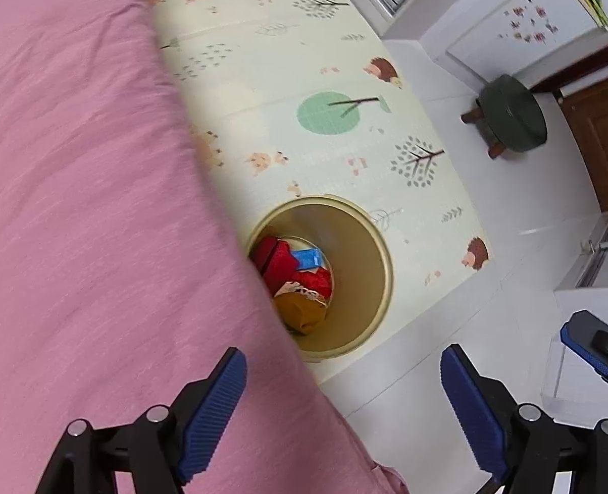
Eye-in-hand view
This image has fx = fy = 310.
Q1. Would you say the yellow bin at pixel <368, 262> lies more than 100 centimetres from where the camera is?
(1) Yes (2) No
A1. (2)

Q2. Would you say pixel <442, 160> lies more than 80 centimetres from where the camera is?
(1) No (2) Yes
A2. (2)

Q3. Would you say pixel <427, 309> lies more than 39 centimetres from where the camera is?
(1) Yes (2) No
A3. (1)

